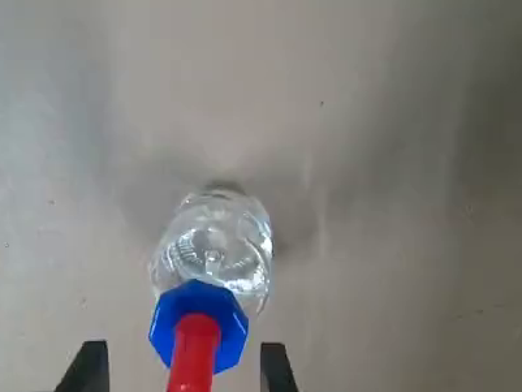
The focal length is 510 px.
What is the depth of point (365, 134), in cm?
25.6
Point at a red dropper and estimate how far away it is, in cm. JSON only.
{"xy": [195, 331], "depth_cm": 16.9}
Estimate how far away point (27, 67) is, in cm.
26.5
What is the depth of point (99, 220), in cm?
28.5
